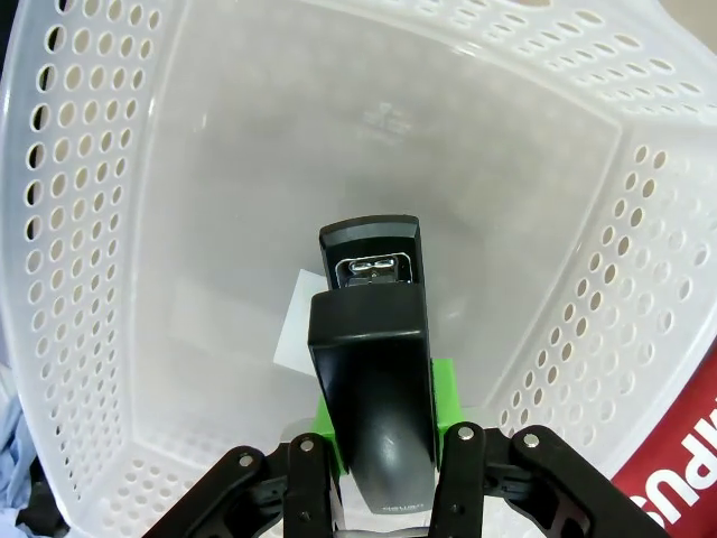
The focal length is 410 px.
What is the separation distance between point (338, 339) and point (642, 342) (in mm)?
100

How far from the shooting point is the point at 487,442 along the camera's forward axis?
102mm

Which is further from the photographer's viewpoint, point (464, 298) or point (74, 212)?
point (464, 298)

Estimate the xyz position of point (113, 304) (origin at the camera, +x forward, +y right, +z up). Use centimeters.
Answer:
(16.1, -11.1, -1.3)

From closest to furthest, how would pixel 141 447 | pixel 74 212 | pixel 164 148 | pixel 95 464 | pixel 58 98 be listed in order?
1. pixel 58 98
2. pixel 74 212
3. pixel 164 148
4. pixel 95 464
5. pixel 141 447

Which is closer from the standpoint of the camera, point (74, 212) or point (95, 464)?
point (74, 212)

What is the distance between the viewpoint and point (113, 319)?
16.5cm

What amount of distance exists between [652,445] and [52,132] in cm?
31.6

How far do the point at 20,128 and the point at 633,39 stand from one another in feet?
0.526

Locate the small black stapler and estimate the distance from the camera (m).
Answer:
(376, 393), 0.098 m

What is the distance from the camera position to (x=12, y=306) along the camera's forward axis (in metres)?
0.100

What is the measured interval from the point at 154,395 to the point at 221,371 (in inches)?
1.97

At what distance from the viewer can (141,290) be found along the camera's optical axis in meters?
0.173

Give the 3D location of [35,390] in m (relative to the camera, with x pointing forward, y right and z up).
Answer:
(0.119, -0.127, -0.045)

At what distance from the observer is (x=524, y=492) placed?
9.1 cm

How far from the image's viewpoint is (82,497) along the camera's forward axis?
160mm

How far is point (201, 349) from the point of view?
0.185 m

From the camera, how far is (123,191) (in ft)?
0.463
